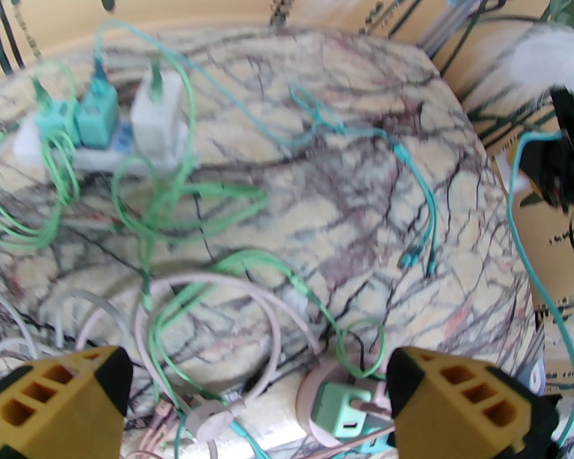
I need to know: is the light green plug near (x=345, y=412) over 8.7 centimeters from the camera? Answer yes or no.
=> yes
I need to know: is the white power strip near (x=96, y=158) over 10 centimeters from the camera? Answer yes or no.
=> yes
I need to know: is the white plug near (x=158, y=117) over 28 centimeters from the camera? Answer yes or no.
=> no
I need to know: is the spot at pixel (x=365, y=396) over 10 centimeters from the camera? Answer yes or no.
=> yes
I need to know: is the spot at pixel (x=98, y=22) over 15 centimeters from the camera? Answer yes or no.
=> yes
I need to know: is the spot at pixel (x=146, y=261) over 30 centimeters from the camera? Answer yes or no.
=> no
